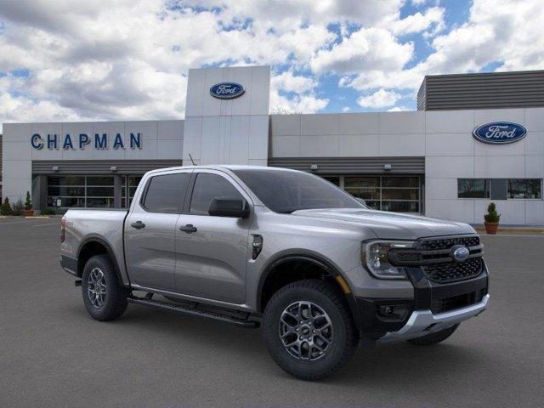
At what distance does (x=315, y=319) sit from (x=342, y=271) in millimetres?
467

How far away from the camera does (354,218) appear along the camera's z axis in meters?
4.44

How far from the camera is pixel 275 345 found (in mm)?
4422

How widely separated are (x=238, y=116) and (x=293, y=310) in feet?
87.7

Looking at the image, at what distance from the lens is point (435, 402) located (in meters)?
3.87

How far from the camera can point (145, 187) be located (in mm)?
6289

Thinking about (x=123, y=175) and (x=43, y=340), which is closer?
(x=43, y=340)

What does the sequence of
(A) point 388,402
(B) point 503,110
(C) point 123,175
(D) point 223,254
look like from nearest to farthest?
1. (A) point 388,402
2. (D) point 223,254
3. (B) point 503,110
4. (C) point 123,175

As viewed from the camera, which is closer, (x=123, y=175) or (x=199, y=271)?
(x=199, y=271)

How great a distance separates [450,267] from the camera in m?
4.33

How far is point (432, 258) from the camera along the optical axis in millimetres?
4137

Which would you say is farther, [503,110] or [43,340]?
[503,110]

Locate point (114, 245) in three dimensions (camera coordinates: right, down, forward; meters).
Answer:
(-1.87, 0.49, 6.23)

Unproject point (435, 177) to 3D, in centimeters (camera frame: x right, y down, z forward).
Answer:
(895, -146, 2875)

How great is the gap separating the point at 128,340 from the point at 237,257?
1648mm

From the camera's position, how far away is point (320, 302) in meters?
4.19

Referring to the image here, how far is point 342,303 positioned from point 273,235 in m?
0.86

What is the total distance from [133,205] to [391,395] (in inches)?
146

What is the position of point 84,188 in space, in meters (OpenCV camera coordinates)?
(-12.81, -1.07, 35.91)

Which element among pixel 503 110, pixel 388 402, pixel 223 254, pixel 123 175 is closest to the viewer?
pixel 388 402

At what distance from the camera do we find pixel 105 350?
5.10m

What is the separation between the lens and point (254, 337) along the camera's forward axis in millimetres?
5727

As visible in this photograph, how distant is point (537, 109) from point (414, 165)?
694 cm
